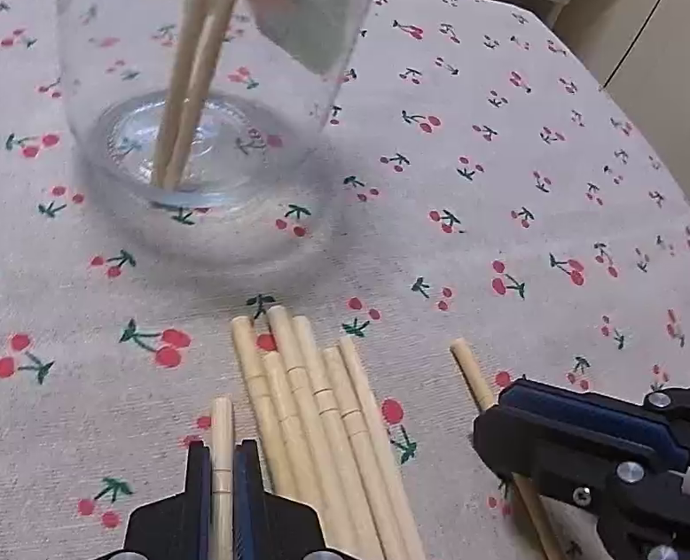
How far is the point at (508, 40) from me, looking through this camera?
About 12.3 in.
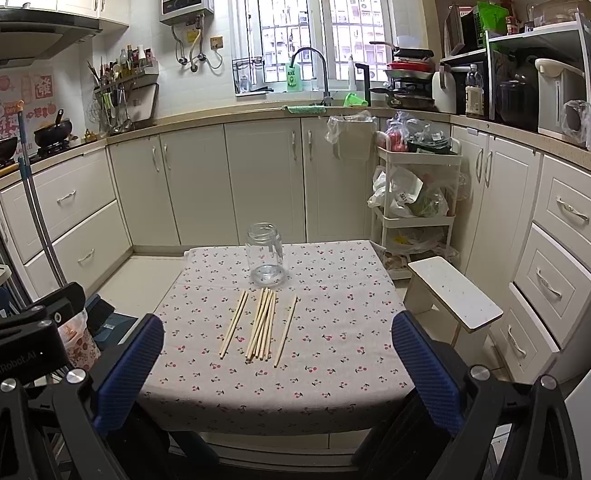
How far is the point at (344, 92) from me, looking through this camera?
About 65.3 in.
